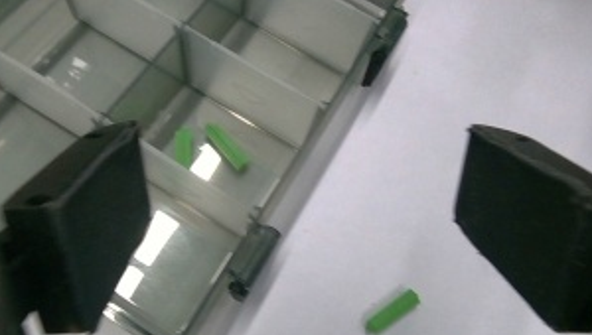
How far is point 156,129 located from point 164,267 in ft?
0.20

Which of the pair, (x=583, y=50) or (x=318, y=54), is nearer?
(x=318, y=54)

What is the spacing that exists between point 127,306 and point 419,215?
130 mm

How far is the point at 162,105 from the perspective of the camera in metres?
0.18

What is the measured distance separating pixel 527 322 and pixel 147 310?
0.16 m

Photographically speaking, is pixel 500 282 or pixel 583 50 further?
pixel 583 50

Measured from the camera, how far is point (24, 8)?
19.7cm

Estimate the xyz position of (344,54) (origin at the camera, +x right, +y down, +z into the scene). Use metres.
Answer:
(0.022, -0.053, 0.203)

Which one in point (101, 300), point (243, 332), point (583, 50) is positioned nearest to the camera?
point (101, 300)

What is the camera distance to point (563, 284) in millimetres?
70

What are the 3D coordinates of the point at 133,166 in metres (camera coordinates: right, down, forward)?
(-0.036, 0.000, 0.092)

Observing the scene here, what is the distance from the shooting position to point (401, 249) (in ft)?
0.62

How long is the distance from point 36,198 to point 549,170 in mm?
87

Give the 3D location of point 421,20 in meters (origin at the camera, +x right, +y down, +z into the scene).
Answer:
(0.069, -0.081, 0.242)

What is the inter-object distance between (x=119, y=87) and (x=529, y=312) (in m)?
0.21

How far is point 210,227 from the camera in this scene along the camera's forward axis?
0.577 ft

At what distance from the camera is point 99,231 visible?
78 mm

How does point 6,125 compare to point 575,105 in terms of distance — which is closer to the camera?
point 6,125

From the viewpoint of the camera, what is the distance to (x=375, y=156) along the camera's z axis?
20.4cm

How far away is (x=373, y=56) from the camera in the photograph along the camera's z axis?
0.628 ft

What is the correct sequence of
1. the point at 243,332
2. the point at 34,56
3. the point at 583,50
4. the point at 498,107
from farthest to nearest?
1. the point at 583,50
2. the point at 498,107
3. the point at 34,56
4. the point at 243,332

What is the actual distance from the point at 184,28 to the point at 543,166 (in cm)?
13.1

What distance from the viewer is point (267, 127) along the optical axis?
7.58 inches
